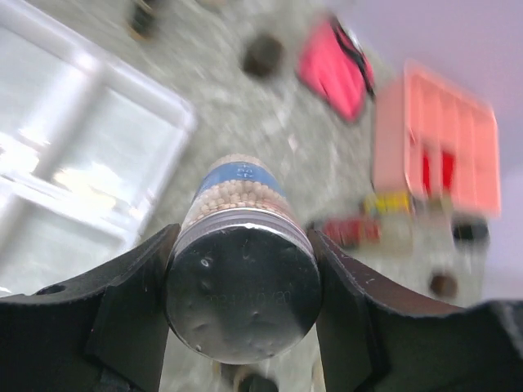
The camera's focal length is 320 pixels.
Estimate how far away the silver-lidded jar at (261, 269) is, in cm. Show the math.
True size ~ 5.3 cm
Opposite edges: (179, 236), (320, 293)
Size in the image = sqrt((320 - 179)**2 + (293 - 236)**2) = 152 px
Depth = focal length * true size / size in the image = 320 * 5.3 / 152 = 11.2 cm
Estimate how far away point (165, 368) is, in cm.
39.0
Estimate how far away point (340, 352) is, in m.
0.097
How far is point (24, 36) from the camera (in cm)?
34.8
